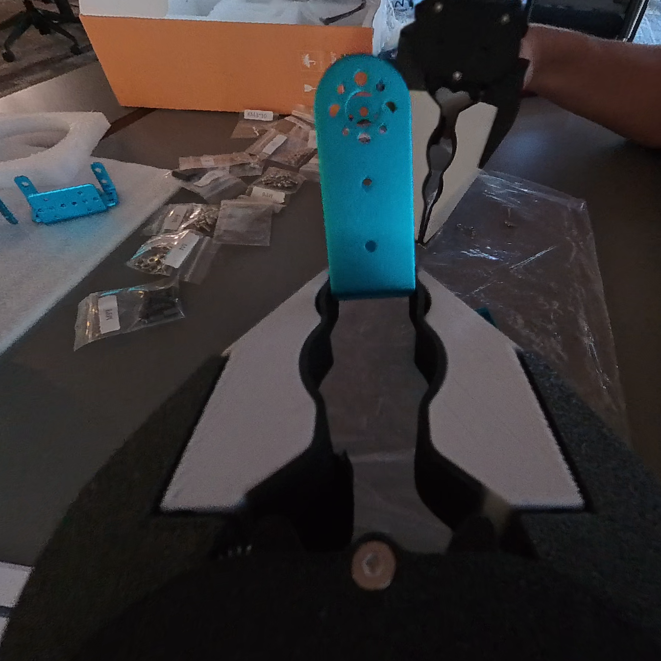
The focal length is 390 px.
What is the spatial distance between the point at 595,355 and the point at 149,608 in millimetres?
248

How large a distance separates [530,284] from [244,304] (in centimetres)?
19.6

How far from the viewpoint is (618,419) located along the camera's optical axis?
19.6cm

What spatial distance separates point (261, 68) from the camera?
405mm

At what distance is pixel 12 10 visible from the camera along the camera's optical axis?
337.2 centimetres

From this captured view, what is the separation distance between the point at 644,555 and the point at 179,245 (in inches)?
11.53

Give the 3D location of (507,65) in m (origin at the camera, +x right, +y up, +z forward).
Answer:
(0.116, 0.173, 0.233)

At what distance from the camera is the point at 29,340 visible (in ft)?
0.844

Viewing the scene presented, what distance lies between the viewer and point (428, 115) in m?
0.256

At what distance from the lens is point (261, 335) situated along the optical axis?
103 millimetres

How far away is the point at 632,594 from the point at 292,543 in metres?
0.047

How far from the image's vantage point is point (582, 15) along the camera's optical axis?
1.604 meters

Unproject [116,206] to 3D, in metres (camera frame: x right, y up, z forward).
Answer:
(-0.166, 0.102, 0.334)

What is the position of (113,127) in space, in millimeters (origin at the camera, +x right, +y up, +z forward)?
(-221, 215, 432)

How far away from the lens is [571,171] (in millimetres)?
347

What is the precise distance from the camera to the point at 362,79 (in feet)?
0.316
